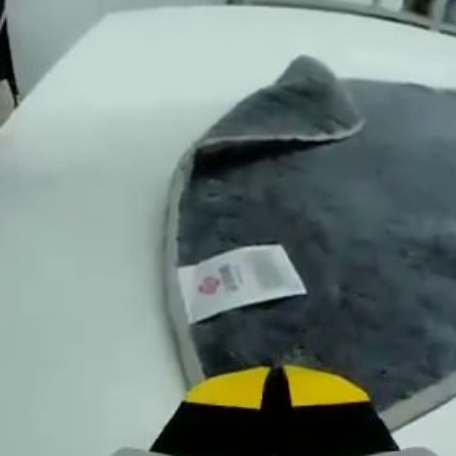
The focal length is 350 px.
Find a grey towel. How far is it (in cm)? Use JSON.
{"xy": [445, 220], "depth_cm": 19.7}
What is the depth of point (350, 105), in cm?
29.4
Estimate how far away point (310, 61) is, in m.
0.305
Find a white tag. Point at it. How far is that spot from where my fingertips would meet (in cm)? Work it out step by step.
Where the fingertips would meet: pixel (261, 349), depth ≈ 12.4 cm
White tag: pixel (249, 274), depth ≈ 15.6 cm
Ahead = object depth - fingertip depth = 15.6 - 12.4 = 3.2 cm
Right of the fingertips ≈ -0.6 cm
Down from the fingertips ≈ -2.4 cm
Distance = √(ahead² + right² + down²) = √(3.2² + (-0.6)² + (-2.4)²) = 4.0 cm
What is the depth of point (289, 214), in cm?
18.8
